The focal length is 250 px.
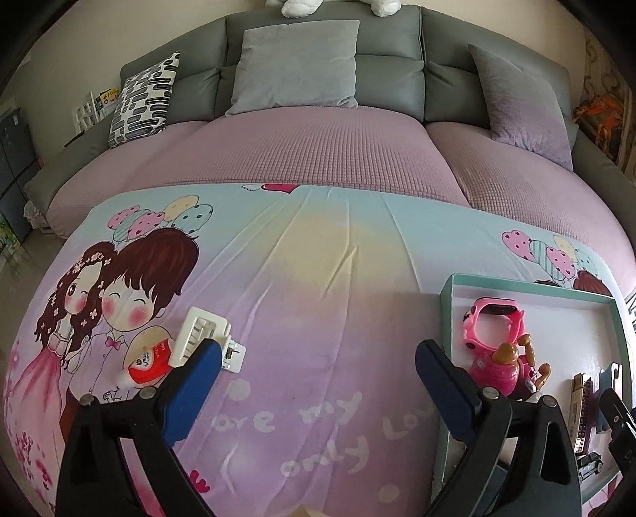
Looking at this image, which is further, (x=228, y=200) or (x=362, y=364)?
(x=228, y=200)

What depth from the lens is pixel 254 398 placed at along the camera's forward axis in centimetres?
15.8

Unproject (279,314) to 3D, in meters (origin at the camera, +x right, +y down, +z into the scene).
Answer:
(-0.031, 0.033, 0.197)

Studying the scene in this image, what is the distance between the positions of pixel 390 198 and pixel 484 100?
2.271ft

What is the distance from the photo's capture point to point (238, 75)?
557mm

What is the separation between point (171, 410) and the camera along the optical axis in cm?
6.2

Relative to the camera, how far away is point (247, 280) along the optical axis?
0.717ft

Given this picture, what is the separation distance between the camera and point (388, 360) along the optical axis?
0.555ft

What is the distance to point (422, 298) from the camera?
0.198 metres

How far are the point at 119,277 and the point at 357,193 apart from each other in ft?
1.052

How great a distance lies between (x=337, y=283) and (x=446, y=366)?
13.5cm

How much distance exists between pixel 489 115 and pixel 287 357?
2.731 ft

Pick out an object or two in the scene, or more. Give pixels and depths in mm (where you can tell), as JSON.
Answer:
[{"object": "white plastic clip", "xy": [202, 337]}, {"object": "grey sofa", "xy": [396, 79], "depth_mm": 584}]

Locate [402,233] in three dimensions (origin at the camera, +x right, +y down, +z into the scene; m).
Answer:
(0.090, -0.043, 0.246)

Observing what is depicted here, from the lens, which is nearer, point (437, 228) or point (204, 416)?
point (204, 416)

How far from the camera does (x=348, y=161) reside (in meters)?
0.369

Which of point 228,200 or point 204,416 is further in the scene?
point 228,200

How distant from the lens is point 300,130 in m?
0.455
